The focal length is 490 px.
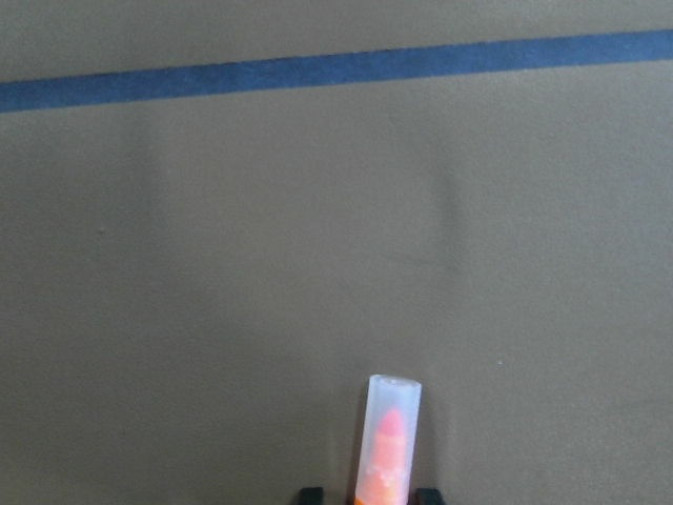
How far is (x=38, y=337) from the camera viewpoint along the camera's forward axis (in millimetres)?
156

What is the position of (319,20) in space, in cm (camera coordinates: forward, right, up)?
(16.1, -0.6, 7.7)

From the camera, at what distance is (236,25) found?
16.1 centimetres

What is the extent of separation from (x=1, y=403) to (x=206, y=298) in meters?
0.073

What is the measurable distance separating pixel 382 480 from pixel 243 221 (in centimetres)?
9.1

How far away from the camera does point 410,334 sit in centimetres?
15.5

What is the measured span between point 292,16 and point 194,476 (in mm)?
151

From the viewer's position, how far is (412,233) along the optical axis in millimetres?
157

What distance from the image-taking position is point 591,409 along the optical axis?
0.504ft

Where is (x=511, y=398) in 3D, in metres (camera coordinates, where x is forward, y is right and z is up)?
(0.154, 0.055, -0.045)

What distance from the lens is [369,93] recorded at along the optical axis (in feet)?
0.523

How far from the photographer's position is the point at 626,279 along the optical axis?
0.511ft

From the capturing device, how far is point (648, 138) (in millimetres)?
158

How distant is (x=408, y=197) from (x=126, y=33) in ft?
0.353

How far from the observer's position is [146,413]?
0.155 metres

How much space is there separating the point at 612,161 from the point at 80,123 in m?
0.173

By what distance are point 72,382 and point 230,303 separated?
0.185ft

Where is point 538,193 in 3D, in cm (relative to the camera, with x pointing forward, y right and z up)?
(15.7, 6.5, 2.0)
